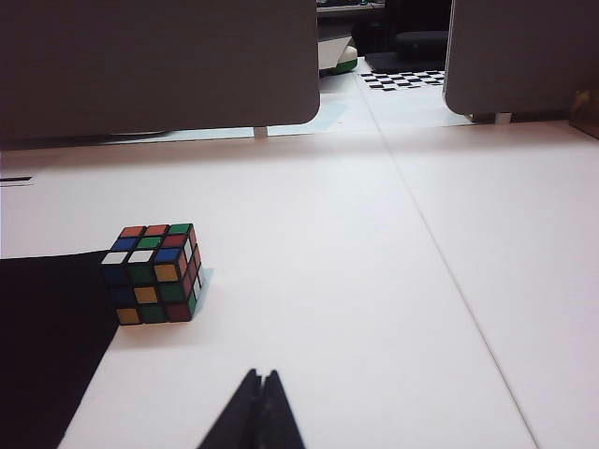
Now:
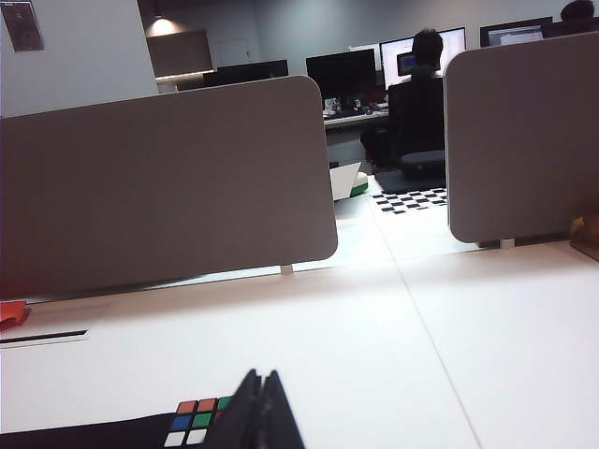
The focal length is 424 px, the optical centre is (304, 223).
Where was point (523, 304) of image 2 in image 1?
[515, 172]
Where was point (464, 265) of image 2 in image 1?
[455, 137]
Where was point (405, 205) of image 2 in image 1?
[396, 83]
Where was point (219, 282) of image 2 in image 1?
[186, 141]
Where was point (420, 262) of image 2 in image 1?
[408, 133]
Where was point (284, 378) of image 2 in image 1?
[250, 226]
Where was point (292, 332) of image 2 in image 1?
[262, 188]
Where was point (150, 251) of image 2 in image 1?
[104, 97]
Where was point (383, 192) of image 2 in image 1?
[373, 71]
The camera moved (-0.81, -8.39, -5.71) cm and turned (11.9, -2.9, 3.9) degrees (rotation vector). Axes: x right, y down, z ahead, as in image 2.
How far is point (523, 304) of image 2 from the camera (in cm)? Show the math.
Match in image 1: (515, 172)
Lens distortion: small
Corrected for the turn = (515, 172) rotated by (-11.9, 2.9, -3.9) degrees = (540, 245)
Disparity in y = 245 - 304 = -59 px
Pixels from centre = 245 - 223 = 22 px
Depth = (focal length * move down - pixels from centre * move ahead) / disparity = (424 * (-8.39) - 22 * (-5.71)) / (-59) = (-3557.36 - (-125.62)) / (-59) = -3431.74 / (-59) = 58.2 cm
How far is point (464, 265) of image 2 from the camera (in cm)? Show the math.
Match in image 1: (455, 137)
Lens distortion: small
Corrected for the turn = (455, 137) rotated by (-11.9, 2.9, -3.9) degrees = (473, 215)
Disparity in y = 215 - 265 = -50 px
Pixels from centre = 215 - 223 = -8 px
Depth = (focal length * move down - pixels from centre * move ahead) / disparity = (424 * (-8.39) - (-8) * (-5.71)) / (-50) = (-3557.36 - 45.68) / (-50) = -3603.04 / (-50) = 72.1 cm
